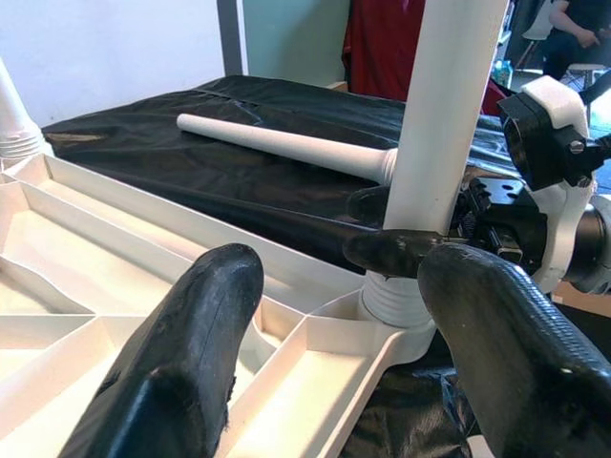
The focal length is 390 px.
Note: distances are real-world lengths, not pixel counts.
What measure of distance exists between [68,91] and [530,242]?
2.317 ft

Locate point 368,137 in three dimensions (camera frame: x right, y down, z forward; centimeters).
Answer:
(8.4, -12.8, 54.4)

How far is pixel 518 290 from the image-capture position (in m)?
0.070

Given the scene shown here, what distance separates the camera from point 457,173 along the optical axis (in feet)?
0.636

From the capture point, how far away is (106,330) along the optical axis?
0.773 feet

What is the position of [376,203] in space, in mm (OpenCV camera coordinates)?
(45, -16, 257)

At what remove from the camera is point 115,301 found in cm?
27.0

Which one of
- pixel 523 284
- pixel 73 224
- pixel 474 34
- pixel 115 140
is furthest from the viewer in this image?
pixel 115 140

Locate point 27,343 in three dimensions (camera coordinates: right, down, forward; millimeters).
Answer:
(-176, 72, 235)

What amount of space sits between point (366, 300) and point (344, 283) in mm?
32

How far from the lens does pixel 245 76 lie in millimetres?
848

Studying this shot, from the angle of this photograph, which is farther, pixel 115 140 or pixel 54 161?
pixel 115 140

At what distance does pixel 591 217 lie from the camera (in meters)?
0.212

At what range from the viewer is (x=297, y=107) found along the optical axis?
667 mm

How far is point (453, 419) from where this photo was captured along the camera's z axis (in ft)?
0.704

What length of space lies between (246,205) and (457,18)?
0.257 m

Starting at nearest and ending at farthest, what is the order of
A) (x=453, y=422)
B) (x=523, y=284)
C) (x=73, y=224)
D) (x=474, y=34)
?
(x=523, y=284) → (x=474, y=34) → (x=453, y=422) → (x=73, y=224)

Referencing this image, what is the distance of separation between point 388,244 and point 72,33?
666 millimetres

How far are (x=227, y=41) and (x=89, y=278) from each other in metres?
0.780

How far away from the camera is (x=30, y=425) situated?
0.199 meters

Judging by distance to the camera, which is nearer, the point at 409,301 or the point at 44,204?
the point at 409,301

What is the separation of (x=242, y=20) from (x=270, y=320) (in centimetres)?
86.2

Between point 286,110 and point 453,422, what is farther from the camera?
point 286,110
